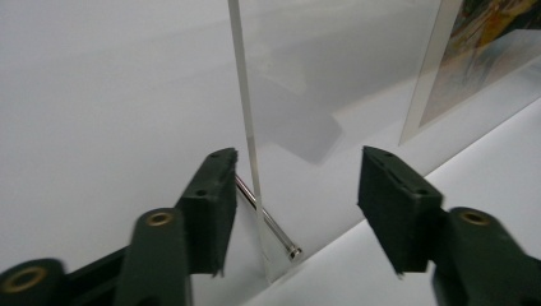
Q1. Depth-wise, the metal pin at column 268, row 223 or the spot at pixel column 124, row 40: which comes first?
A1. the metal pin at column 268, row 223

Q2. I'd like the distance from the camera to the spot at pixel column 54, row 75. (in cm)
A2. 21.9 cm

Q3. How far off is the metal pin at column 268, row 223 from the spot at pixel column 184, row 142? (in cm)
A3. 8.1 cm

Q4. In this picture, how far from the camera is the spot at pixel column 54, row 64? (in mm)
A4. 227 mm

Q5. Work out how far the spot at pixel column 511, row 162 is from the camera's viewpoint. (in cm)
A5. 19.6 cm

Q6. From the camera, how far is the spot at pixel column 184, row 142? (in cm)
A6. 18.7 cm

